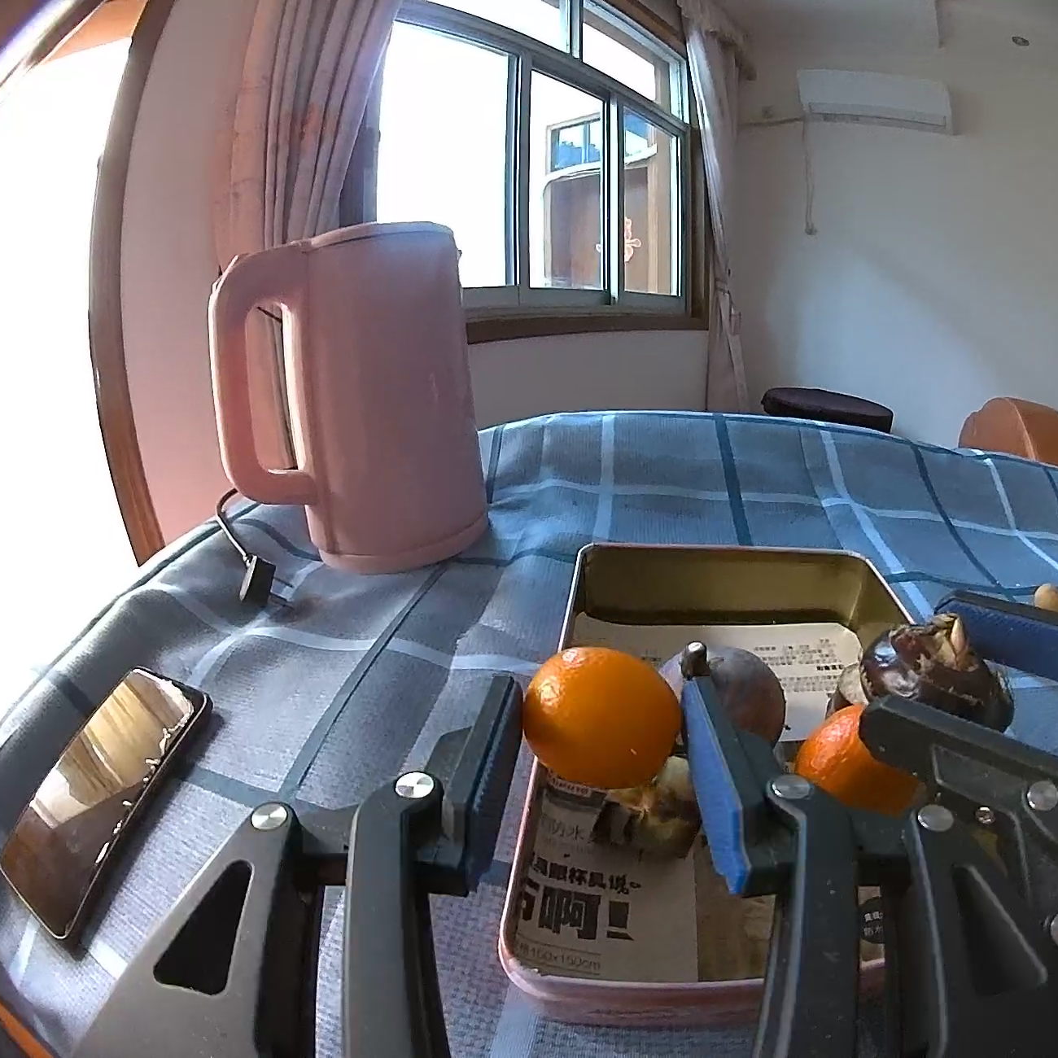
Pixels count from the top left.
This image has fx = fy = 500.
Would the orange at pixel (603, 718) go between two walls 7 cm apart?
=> Yes
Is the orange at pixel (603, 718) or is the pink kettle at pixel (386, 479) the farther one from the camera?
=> pink kettle
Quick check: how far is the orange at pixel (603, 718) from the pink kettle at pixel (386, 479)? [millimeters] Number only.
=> 247
